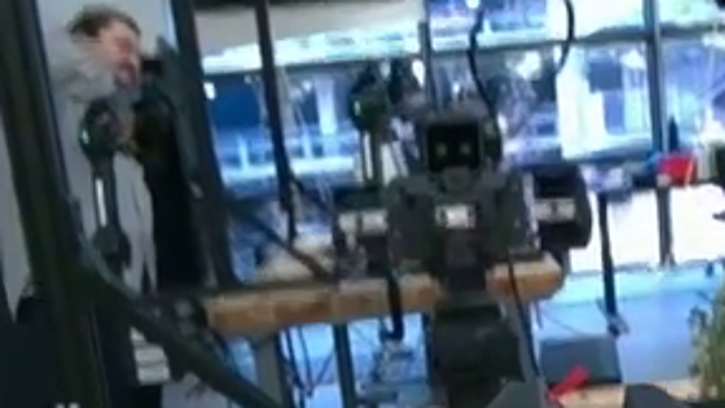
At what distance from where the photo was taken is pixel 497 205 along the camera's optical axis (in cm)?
57.2

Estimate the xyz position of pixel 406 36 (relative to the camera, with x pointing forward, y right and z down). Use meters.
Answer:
(4.621, 0.264, -0.907)

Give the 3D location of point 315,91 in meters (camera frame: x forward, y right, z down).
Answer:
(4.675, -0.223, -0.600)

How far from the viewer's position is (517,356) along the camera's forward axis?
2.486 feet

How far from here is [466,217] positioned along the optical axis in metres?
0.574

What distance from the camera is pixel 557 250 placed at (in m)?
0.592

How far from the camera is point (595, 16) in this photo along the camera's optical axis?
4.509 metres

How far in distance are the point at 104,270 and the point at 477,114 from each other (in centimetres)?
37.9

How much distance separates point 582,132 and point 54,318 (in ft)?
13.390

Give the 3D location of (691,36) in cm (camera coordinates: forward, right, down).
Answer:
(445.5, 184.3, -95.2)

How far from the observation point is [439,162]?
2.076 feet

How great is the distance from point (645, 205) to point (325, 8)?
6.786 feet

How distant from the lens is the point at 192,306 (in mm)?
1931

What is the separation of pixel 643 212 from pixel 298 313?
10.461 feet

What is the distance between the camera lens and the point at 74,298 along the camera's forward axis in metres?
0.776

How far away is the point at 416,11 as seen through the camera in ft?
15.114

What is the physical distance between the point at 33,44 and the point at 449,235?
40.7 centimetres
